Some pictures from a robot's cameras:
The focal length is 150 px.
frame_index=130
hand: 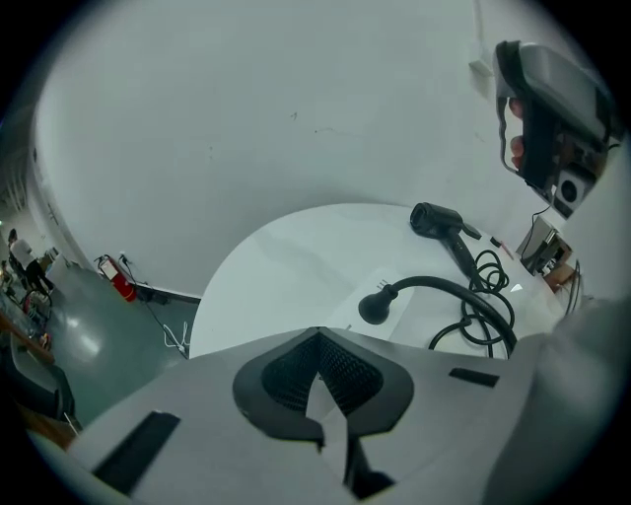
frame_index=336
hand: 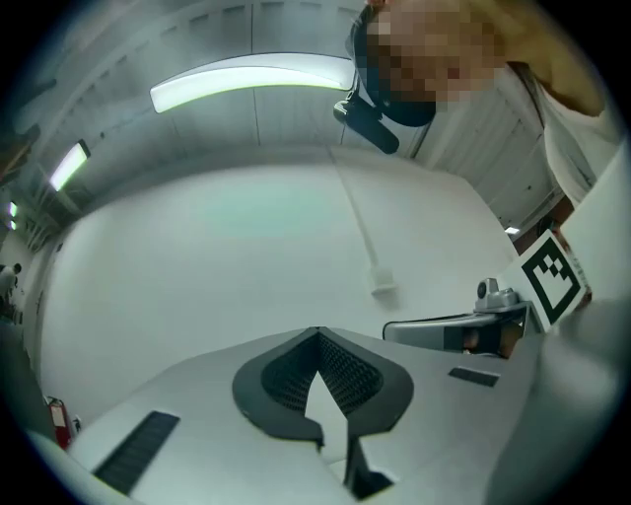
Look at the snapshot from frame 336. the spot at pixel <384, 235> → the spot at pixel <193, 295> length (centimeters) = 81.1
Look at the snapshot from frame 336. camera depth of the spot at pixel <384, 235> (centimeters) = 64.2
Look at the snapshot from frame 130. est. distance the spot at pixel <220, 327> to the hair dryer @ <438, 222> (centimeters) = 42.6
